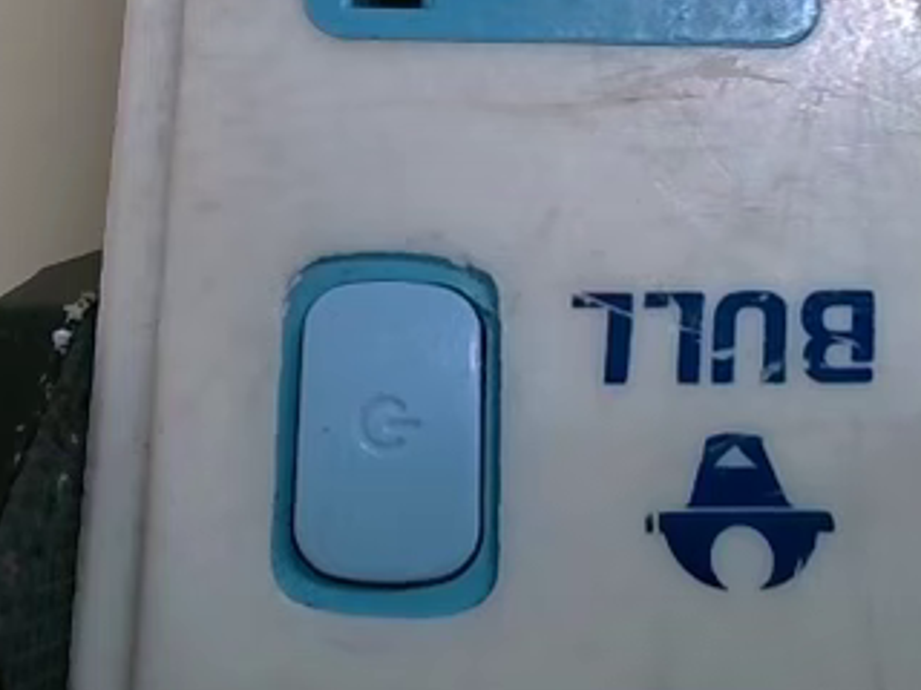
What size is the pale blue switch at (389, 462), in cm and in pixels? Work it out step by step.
True size ≈ 1.8 cm
Edge pixels: (387, 584), (392, 283)
Size in pixels = √((392 − 387)² + (584 − 283)²) = 301 px
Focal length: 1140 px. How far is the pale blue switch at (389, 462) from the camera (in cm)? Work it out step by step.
Distance = focal length × true size ÷ size in pixels = 1140 × 1.8 ÷ 301 = 6.8 cm
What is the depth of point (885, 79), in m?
0.075
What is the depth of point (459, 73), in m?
0.076
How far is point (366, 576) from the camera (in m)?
0.069
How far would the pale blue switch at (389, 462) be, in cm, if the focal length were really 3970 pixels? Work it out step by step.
Distance = focal length × true size ÷ size in pixels = 3970 × 1.8 ÷ 301 = 23.7 cm
